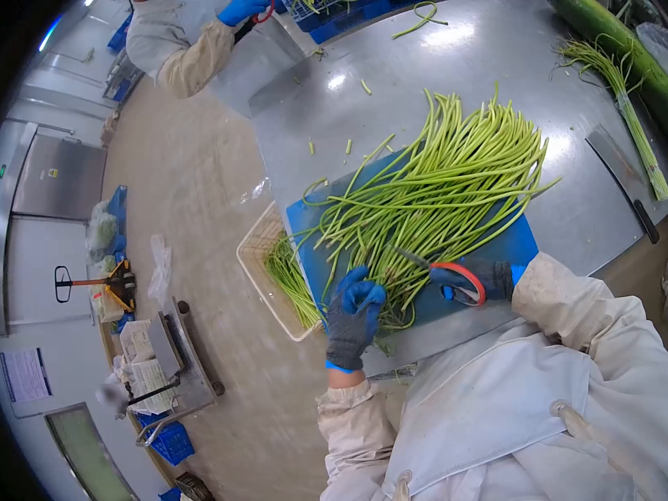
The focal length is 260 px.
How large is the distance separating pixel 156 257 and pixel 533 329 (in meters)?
3.120

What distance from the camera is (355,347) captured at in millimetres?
333

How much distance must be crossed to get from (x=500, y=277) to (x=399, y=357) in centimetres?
29.4

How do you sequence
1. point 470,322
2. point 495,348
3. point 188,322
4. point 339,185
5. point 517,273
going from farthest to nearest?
point 188,322, point 339,185, point 470,322, point 517,273, point 495,348

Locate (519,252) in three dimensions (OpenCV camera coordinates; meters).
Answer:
(0.333, 0.000, 0.380)

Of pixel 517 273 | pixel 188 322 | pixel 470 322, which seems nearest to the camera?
pixel 517 273

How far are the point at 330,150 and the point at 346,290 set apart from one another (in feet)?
1.191

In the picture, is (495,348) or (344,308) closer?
(495,348)

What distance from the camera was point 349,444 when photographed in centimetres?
28.6

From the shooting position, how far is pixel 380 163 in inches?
19.81

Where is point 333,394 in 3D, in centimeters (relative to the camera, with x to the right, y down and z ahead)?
(-0.7, 20.5, 32.8)

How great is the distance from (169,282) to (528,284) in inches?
114.96

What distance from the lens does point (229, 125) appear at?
2.020m

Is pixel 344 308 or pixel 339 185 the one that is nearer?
pixel 344 308

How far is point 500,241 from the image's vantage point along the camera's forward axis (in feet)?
1.308

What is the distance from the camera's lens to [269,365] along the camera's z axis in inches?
67.30

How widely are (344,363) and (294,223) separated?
0.353m

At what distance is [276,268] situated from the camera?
1.446m

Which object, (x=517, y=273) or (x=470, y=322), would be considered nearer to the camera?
(x=517, y=273)

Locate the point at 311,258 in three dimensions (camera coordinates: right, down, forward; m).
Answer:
(-0.048, 0.018, 0.556)

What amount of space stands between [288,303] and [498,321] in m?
1.135

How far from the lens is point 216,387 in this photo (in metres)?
1.798

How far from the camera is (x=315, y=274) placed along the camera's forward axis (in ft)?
1.812
